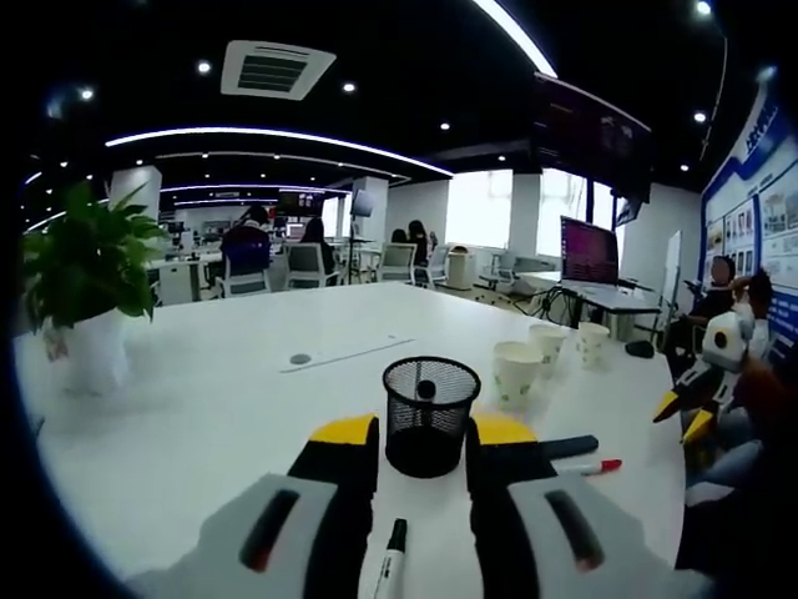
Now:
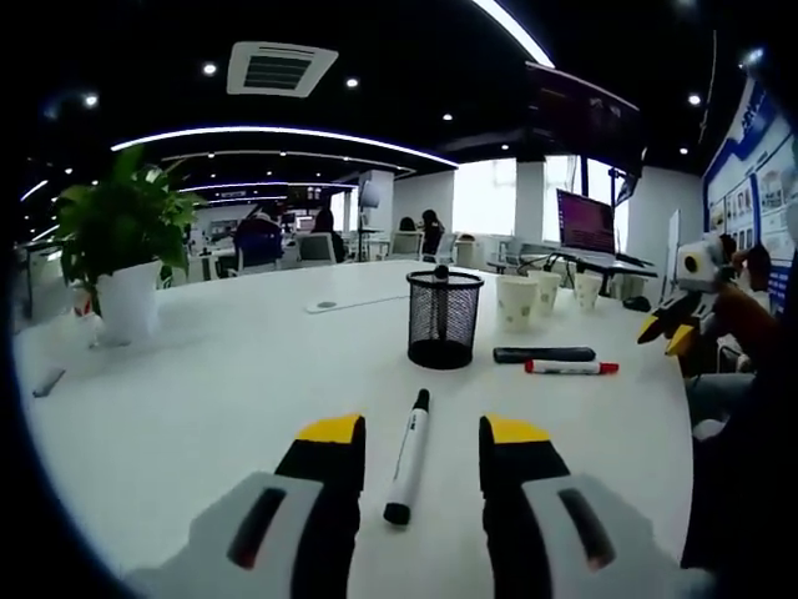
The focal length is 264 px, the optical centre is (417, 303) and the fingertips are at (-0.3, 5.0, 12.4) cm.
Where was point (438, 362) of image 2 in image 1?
[419, 469]
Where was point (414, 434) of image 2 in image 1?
[387, 586]
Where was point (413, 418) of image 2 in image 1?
[387, 562]
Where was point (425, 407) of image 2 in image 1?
[401, 545]
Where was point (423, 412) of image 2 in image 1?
[398, 553]
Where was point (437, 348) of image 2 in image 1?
[419, 443]
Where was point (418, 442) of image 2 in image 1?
[391, 596]
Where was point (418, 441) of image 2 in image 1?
[391, 595]
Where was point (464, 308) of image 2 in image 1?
[452, 424]
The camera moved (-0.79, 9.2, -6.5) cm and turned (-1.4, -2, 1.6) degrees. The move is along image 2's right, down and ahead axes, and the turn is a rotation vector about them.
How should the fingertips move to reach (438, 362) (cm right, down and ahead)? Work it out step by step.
Match in image 1: (419, 469)
Lens distortion: too large to triangulate
Depth ≈ 28.9 cm
Right of the camera ≈ 2.4 cm
Down from the camera ≈ 6.6 cm
Offset = (right, down, depth) − fingertips = (2.4, 6.6, 28.9) − (-0.3, 5.0, 12.4) = (2.7, 1.6, 16.5) cm
If I closed now, would that point be between the fingertips? no
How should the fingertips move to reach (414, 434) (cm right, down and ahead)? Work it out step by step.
Match in image 1: (387, 586)
Lens distortion: too large to triangulate
Depth ≈ 17.2 cm
Right of the camera ≈ -0.2 cm
Down from the camera ≈ 9.4 cm
Offset = (right, down, depth) − fingertips = (-0.2, 9.4, 17.2) − (-0.3, 5.0, 12.4) = (0.1, 4.4, 4.8) cm
If I closed now, would that point be between the fingertips? no
